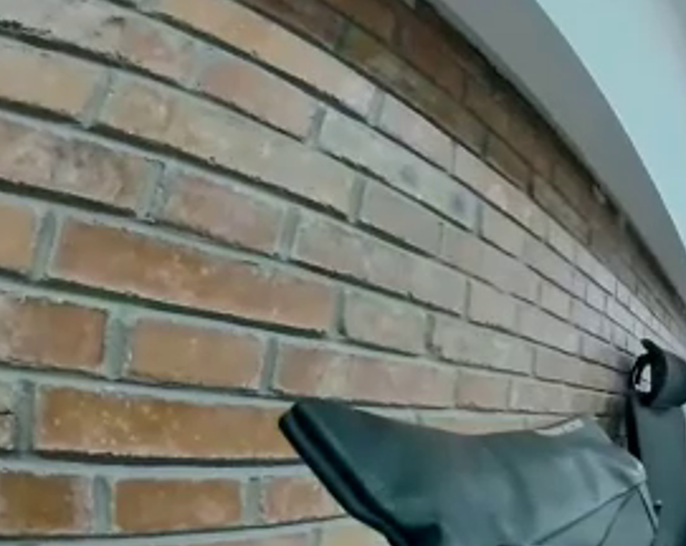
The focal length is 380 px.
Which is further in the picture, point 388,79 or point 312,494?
point 388,79

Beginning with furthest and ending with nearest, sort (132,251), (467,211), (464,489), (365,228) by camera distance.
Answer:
(467,211)
(365,228)
(132,251)
(464,489)

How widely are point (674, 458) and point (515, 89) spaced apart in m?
0.968

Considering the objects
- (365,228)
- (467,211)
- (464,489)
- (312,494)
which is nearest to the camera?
(464,489)

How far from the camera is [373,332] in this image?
390mm

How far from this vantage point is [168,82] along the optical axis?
317mm

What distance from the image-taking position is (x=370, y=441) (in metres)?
0.098

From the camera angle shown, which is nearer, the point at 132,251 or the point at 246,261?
the point at 132,251

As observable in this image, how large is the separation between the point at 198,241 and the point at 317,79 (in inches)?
7.94

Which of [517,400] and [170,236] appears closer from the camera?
[170,236]

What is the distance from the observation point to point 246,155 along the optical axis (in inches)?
13.64

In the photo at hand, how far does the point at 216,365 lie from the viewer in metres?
0.307

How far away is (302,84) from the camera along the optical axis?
0.382 m

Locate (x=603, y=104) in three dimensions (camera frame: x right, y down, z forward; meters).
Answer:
(0.371, -0.281, 0.494)

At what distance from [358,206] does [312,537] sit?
33.2 centimetres

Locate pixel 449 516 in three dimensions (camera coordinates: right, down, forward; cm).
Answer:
(2.6, 6.6, 8.6)

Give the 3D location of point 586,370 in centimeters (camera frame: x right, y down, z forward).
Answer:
(49.0, 18.4, 65.4)

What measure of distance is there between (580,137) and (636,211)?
0.298 m

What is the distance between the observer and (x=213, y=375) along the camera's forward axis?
0.305 meters

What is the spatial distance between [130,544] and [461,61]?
2.152ft

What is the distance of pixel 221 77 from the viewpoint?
0.341 meters

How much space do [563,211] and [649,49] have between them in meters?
0.517

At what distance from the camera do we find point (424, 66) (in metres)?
0.475
